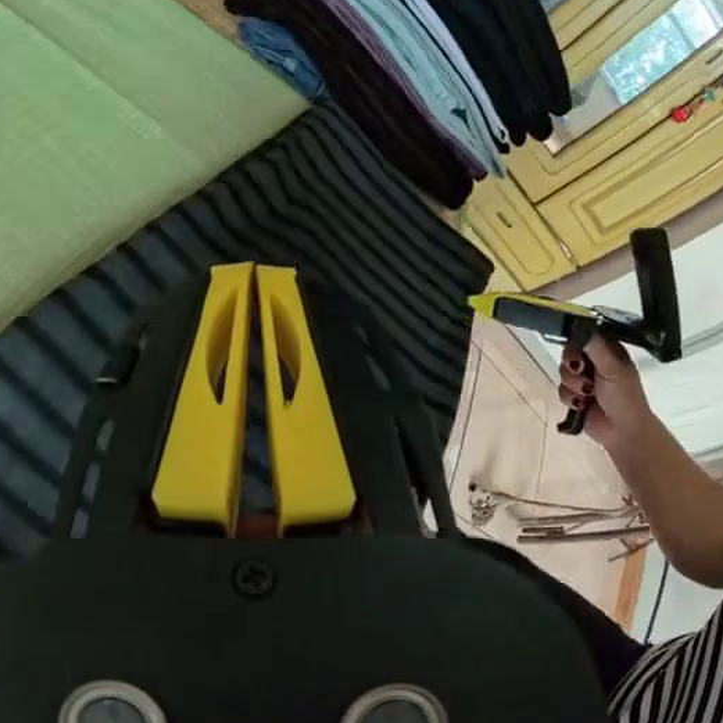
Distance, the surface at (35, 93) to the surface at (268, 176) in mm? The distance is about 225 mm.
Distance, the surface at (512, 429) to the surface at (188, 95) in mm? The distance is about 1939 mm.
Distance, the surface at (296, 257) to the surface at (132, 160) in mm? The distance is about 162 mm.
